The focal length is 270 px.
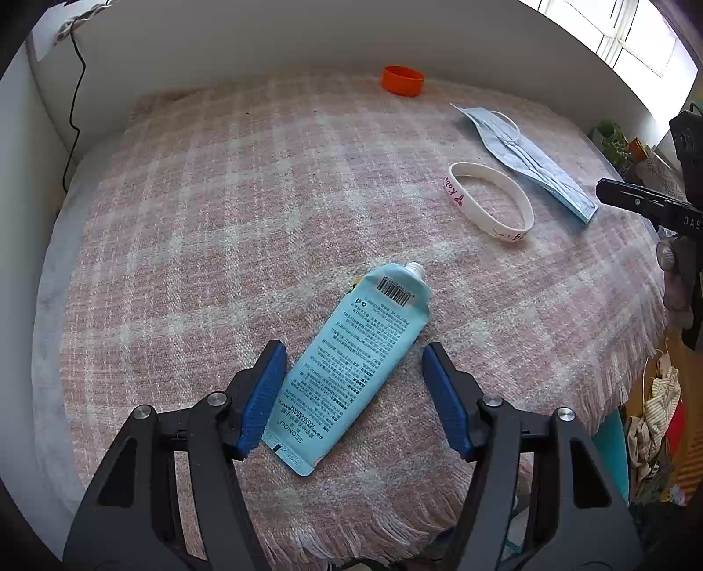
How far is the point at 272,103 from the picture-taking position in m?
0.212

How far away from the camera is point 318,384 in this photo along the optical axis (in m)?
0.104

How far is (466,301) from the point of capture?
0.437 feet

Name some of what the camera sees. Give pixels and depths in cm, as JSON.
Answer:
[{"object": "orange cap", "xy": [402, 80], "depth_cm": 21.5}, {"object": "pink plaid blanket", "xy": [220, 220], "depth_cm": 15.1}, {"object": "white rubber wristband", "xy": [488, 203], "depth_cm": 16.9}, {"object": "flattened light-blue plastic tube", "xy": [357, 357], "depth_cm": 10.5}]

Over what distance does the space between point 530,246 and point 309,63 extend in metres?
0.300

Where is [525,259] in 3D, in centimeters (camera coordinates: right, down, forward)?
(11.1, -1.5, 15.0)

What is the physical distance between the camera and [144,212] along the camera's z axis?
0.153m

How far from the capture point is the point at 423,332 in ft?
0.407

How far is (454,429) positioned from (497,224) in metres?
0.127

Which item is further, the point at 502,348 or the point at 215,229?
the point at 215,229

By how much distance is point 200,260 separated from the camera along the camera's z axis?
0.139m

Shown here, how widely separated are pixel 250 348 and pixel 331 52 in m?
0.319

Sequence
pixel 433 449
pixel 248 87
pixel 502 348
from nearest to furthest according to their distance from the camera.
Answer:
pixel 433 449
pixel 502 348
pixel 248 87

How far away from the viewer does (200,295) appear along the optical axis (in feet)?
0.425

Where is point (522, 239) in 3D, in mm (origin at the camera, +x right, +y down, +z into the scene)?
(115, -30, 157)

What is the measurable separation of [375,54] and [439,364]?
1.110ft

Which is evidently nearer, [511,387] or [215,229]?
[511,387]

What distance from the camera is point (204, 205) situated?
156 mm
